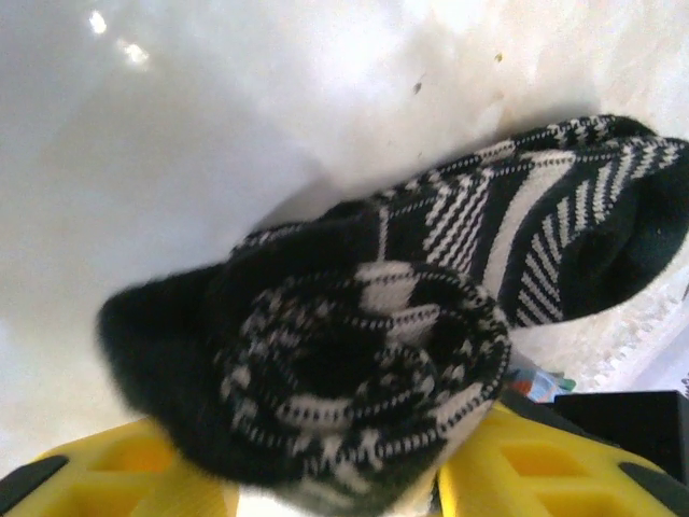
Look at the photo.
Range to the spot at (113, 497)? Answer in centimeters.
Answer:
5.9 centimetres
What depth would a depth sensor at the camera report for the spot at (656, 168)? Answer in centimeters.
Answer:
11.5 centimetres
Which has the lower depth value, the spot at (537, 108) or the spot at (136, 191)?
Answer:
the spot at (136, 191)
hey which is further back, the spot at (342, 35) or the spot at (620, 428)
Answer:
the spot at (620, 428)
Find the real distance, not the image one, between the spot at (115, 191) and the spot at (620, 428). Answer in centimeters.
Answer:
14.4 centimetres
